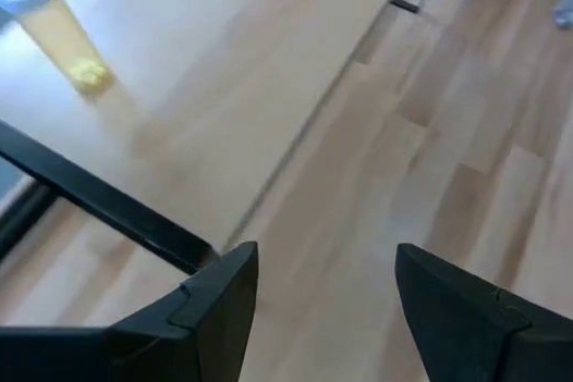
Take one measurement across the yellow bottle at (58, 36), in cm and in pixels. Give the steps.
Real size ≈ 2.3 cm
Edge pixels: (44, 50), (76, 20)
Apparent size = √((76 − 44)² + (50 − 20)²) = 44 px
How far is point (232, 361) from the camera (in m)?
0.08
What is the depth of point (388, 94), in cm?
39.2
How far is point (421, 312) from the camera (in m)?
0.09
